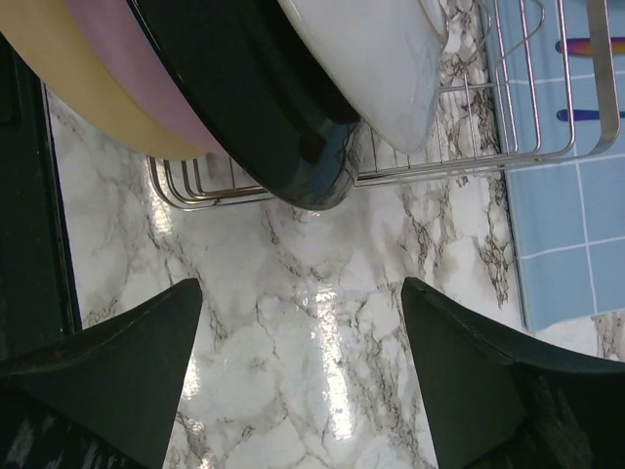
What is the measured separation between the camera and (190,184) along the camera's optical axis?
332mm

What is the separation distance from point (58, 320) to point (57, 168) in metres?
0.13

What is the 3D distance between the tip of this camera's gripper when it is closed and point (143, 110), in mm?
114

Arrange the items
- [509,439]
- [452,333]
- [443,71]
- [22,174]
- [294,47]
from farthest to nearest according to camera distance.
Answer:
1. [443,71]
2. [22,174]
3. [294,47]
4. [452,333]
5. [509,439]

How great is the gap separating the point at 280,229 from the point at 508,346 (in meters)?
0.27

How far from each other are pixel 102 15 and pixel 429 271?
307mm

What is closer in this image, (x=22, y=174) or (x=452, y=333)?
(x=452, y=333)

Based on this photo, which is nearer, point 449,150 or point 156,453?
point 156,453

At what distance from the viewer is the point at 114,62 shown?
16.4 centimetres

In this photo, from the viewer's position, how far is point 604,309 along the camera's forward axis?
0.38 m

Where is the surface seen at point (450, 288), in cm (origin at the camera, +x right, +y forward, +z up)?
(12.8, 36.2, -4.9)

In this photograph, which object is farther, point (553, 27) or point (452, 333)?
point (553, 27)

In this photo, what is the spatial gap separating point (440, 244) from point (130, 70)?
28.9 centimetres

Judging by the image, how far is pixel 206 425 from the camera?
0.34 m

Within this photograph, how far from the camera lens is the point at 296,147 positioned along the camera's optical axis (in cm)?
13.3

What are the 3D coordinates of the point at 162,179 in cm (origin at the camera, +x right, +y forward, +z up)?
(-13.1, 32.9, 4.9)

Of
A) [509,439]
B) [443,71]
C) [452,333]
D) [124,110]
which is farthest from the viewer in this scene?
[443,71]

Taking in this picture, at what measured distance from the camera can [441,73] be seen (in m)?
0.36

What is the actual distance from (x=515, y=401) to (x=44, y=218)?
364 millimetres

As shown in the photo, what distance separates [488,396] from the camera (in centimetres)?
7.7

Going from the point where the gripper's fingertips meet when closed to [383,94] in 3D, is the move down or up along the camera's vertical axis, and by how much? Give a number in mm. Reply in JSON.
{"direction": "up", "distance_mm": 66}

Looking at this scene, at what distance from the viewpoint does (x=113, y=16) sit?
154mm

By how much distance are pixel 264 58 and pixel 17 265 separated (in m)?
0.32

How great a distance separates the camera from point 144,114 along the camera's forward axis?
18.4 cm

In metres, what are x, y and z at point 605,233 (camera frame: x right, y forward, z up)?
(0.292, 0.380, 0.004)

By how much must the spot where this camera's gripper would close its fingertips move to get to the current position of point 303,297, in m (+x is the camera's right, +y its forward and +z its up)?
(-0.005, 0.196, -0.035)

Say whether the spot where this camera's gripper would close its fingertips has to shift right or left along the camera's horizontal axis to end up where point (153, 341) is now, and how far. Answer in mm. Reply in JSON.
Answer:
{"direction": "left", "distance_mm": 40}
